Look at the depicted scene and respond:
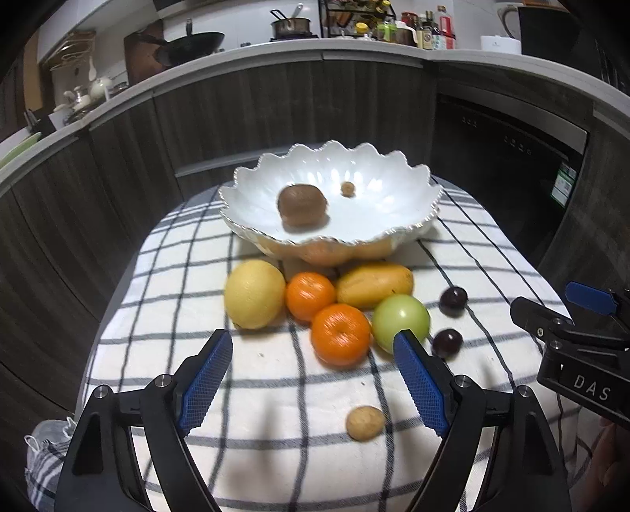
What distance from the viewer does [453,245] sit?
0.927 ft

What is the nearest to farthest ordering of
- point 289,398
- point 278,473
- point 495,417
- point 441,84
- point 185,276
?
1. point 495,417
2. point 278,473
3. point 289,398
4. point 185,276
5. point 441,84

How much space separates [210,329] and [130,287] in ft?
0.54

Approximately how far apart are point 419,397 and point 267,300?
14.3 cm

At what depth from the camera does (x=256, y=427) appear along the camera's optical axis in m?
0.15

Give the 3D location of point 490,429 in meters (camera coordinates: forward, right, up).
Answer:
(0.121, 0.143, -0.130)

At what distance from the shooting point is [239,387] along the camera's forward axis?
17.5 centimetres

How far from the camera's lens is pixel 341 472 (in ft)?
0.40

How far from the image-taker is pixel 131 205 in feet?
2.68

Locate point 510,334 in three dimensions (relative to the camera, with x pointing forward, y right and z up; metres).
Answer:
(0.180, 0.203, -0.068)

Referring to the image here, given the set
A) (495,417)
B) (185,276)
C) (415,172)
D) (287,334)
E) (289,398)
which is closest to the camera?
(495,417)

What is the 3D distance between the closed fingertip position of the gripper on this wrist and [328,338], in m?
0.04

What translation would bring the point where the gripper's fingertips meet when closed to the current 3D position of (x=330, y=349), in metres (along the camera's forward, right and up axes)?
(0.037, 0.013, -0.024)

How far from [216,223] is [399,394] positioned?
0.34 m

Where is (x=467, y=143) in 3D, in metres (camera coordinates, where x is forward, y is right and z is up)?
(0.553, 0.472, 0.378)

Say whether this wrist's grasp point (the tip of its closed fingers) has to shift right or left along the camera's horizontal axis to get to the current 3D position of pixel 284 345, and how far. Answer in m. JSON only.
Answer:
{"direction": "left", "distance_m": 0.025}

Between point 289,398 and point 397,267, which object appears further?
point 397,267

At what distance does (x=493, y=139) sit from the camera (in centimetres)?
43.5

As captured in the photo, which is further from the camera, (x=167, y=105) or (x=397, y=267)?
(x=167, y=105)

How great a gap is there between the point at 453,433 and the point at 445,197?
0.41 metres

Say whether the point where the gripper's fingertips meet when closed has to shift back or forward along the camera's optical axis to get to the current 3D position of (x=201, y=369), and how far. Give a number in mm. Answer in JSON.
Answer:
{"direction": "back", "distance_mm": 57}

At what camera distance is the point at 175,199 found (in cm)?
84.8

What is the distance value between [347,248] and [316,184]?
0.728 feet

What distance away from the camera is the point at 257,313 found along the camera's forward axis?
19.2cm

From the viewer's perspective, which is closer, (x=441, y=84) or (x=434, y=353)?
(x=434, y=353)

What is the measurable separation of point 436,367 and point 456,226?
0.30m

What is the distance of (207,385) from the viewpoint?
2.97 inches
